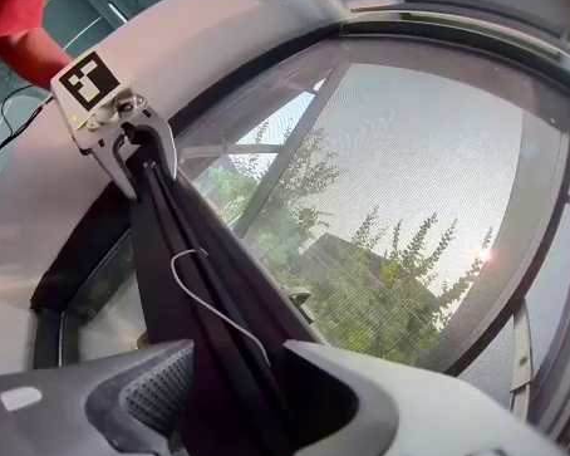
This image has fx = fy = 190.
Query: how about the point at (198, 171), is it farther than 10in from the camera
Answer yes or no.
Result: yes
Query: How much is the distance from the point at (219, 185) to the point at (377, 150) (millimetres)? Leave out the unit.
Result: 440
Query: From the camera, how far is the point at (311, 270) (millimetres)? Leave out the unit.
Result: 493
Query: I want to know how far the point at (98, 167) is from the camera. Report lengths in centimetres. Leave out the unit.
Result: 30.5
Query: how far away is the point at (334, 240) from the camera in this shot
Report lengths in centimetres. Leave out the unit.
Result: 48.0
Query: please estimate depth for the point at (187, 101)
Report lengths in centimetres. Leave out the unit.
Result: 37.9
